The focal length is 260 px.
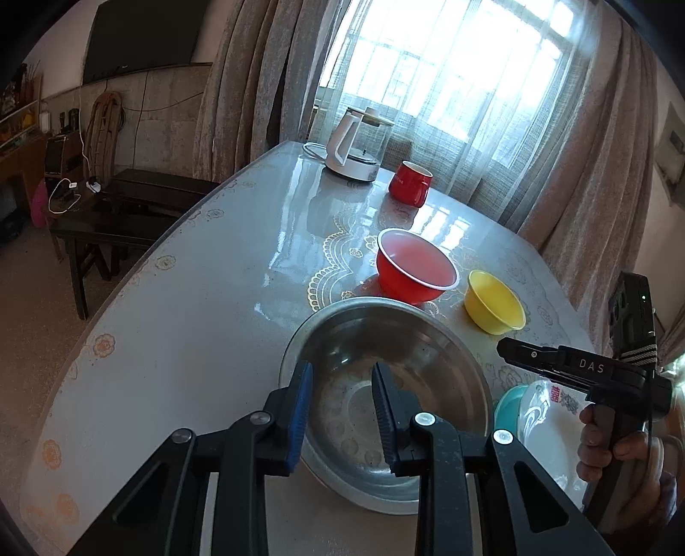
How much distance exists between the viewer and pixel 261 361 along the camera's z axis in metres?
0.218

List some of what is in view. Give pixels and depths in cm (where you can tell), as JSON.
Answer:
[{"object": "glossy tabletop", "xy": [192, 308], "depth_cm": 22.9}, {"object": "speckled floor", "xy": [25, 308]}, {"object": "steel bowl", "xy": [422, 342], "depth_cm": 24.0}, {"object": "bright window", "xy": [450, 64]}]

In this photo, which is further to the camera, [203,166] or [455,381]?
[203,166]

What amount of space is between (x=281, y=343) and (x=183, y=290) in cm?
12.0

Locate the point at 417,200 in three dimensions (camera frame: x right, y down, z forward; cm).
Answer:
(17.8, -22.6, 56.3)

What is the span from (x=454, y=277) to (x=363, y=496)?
0.915ft

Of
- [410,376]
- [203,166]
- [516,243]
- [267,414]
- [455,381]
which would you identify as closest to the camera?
[267,414]

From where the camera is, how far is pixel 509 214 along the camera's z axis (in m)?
1.013

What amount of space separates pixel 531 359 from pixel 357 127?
0.531 meters

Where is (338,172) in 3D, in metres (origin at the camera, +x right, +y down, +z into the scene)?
(-0.005, -0.293, 0.563)

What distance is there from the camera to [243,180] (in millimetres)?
440

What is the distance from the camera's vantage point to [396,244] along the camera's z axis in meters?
0.349

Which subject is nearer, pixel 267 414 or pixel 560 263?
pixel 267 414

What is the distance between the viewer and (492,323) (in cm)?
31.9

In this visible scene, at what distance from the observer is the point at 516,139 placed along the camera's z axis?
0.794 meters

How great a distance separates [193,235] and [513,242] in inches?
35.57

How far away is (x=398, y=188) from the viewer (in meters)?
0.562

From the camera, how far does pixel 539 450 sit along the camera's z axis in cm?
20.1
